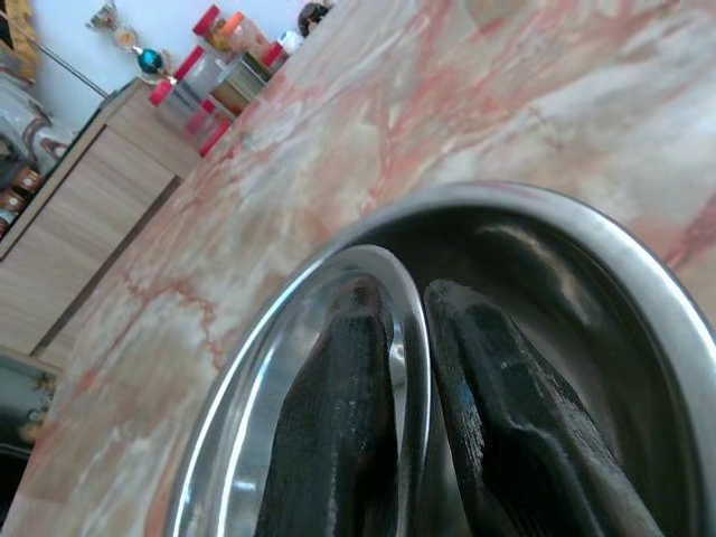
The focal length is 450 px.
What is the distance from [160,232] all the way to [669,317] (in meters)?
0.693

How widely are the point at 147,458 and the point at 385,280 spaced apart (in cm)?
26.5

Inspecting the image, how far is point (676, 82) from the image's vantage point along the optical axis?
0.564ft

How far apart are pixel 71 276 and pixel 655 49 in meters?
1.044

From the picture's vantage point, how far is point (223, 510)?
161mm

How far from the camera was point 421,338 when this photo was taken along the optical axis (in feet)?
0.297

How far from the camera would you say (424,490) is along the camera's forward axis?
0.082 meters

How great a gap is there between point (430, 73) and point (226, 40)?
1056 mm

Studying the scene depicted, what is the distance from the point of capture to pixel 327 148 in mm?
388

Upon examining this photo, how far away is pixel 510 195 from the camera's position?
0.131 m

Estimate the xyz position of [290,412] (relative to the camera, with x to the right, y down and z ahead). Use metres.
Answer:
(-0.010, 0.022, 0.066)

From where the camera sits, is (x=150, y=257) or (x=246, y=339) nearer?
(x=246, y=339)

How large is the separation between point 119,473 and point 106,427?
0.081 meters

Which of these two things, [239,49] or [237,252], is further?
[239,49]

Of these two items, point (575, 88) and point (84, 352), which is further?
point (84, 352)

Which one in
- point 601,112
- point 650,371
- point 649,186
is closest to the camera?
point 650,371

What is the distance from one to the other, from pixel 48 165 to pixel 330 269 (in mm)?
1157

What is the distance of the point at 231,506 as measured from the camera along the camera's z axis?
0.162 meters

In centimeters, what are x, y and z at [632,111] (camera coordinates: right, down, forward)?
(11.1, -6.0, 17.9)

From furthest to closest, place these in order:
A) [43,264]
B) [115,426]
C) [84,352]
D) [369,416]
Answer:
[43,264], [84,352], [115,426], [369,416]

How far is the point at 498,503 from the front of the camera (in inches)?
2.48

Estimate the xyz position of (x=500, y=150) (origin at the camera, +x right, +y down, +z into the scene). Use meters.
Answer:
(0.072, -0.055, 0.222)

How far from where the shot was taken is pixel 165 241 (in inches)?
24.43
